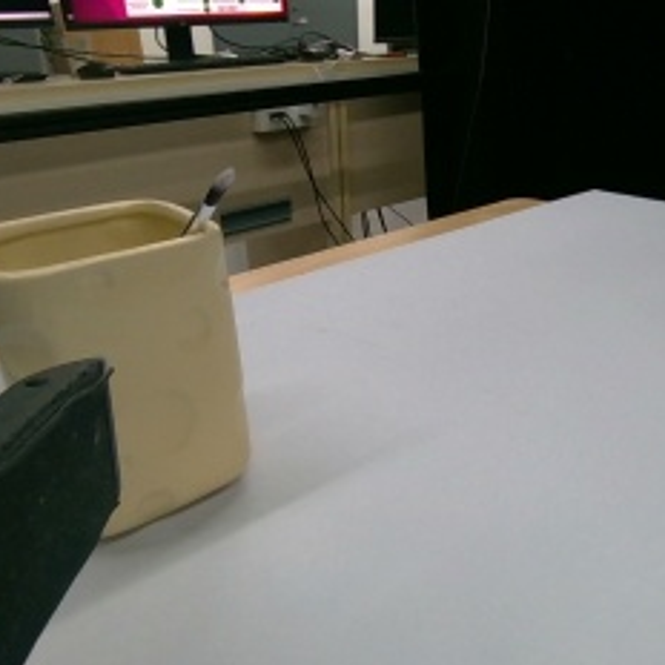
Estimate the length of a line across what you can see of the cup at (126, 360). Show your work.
True span ≈ 12.8 cm
Endpoints: (78, 210), (174, 507)
Span in the image = sqrt((174 - 78)^2 + (507 - 210)^2) = 312 px
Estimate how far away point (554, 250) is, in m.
0.53
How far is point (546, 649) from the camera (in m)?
0.18
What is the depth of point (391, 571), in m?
0.21
